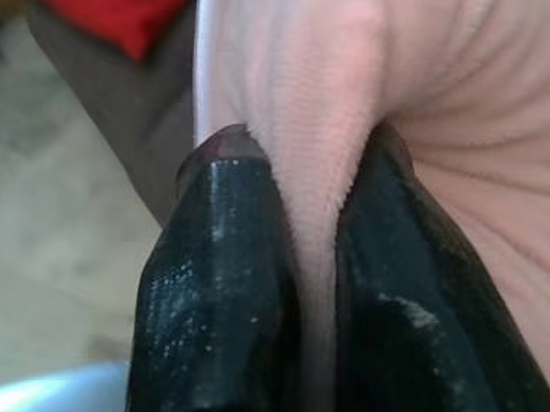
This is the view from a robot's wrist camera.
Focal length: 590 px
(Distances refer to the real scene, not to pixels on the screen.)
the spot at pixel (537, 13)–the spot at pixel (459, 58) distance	17mm
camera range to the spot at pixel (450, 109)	92mm
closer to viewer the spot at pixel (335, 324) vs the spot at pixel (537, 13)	The spot at pixel (335, 324)
